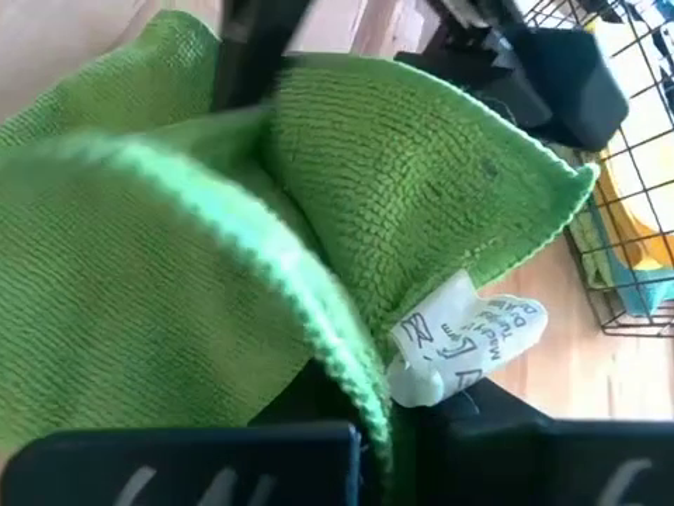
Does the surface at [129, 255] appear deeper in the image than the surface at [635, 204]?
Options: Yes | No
No
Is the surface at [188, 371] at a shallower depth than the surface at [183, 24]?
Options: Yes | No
Yes
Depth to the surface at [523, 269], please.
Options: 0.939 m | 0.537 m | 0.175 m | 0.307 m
0.307 m
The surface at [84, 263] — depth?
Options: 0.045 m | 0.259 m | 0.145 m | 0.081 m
0.145 m
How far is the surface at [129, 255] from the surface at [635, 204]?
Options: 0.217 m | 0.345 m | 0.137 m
0.345 m
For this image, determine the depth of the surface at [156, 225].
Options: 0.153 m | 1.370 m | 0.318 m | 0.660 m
0.153 m
